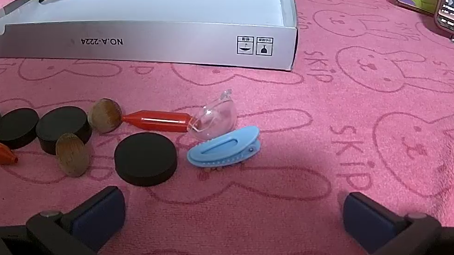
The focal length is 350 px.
Q: How wide must the gripper open to fit around the black disc @ x=144, y=156 (m)? No need to be exact. Return JSON.
A: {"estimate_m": 0.03}
Q: dist the black disc @ x=144, y=156 to the silver box @ x=236, y=28 (m)? No need to be exact. Return JSON.
A: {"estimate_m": 0.12}
